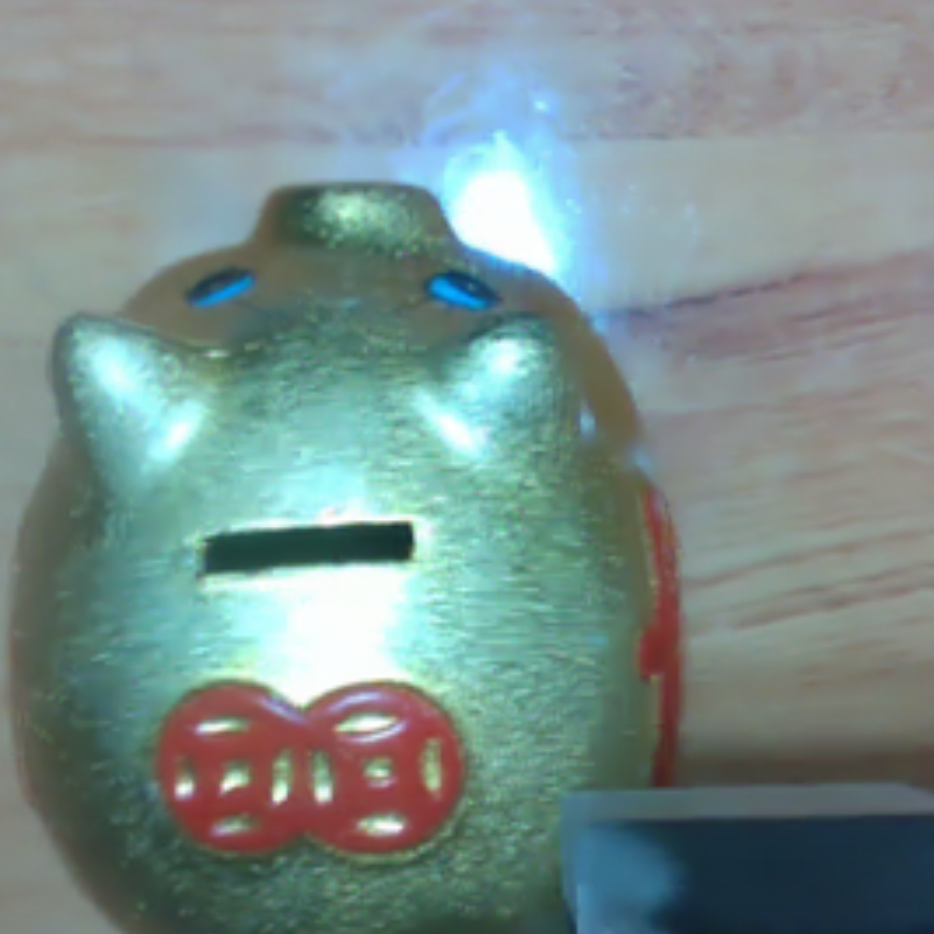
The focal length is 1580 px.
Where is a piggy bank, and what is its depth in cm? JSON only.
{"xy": [348, 582], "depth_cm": 25.9}
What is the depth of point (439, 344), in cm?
27.1
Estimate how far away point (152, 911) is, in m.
0.279
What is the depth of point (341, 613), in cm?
25.9
